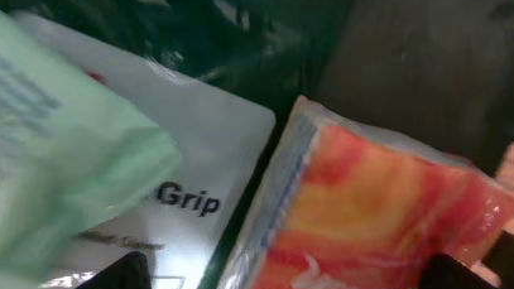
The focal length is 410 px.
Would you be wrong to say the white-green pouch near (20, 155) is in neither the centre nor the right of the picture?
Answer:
no
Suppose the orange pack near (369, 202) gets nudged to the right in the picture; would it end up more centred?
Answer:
no
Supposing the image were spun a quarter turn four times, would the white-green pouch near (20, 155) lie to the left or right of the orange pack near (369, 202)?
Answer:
left
